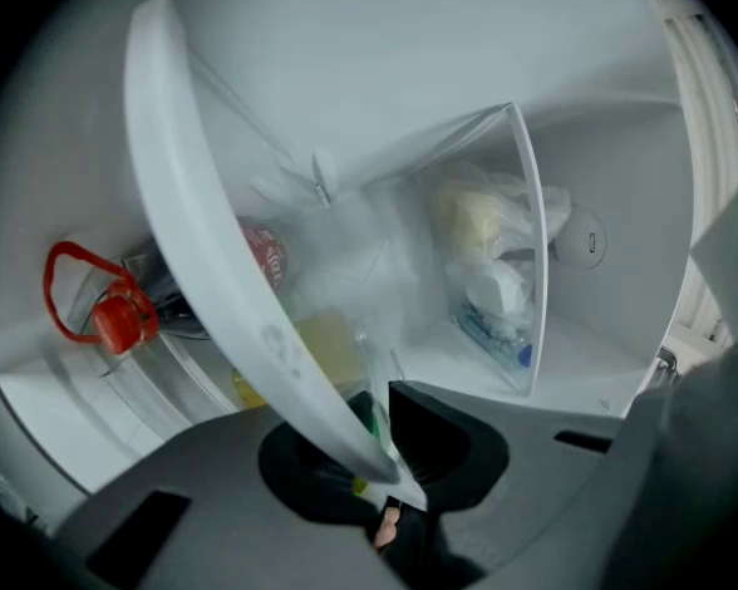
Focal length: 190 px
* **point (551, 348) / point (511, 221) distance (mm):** 272
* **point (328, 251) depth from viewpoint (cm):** 38.9
